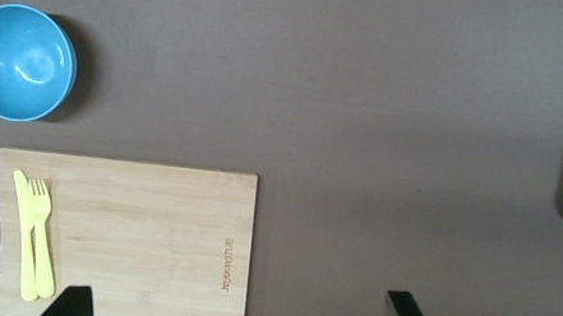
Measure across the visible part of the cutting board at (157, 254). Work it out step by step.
True size ≈ 32.4 cm
Endpoints: (0, 238), (248, 264)
Apparent size = √((248 − 0)² + (264 − 238)²) = 249 px
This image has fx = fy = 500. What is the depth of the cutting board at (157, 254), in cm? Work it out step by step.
Depth = focal length × true size ÷ apparent size = 500 × 32.4 ÷ 249 = 65.1 cm
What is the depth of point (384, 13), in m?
0.595
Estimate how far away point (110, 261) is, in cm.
63.5
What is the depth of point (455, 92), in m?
0.602
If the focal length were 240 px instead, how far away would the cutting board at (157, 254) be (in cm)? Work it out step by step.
Depth = focal length × true size ÷ apparent size = 240 × 32.4 ÷ 249 = 31.2 cm
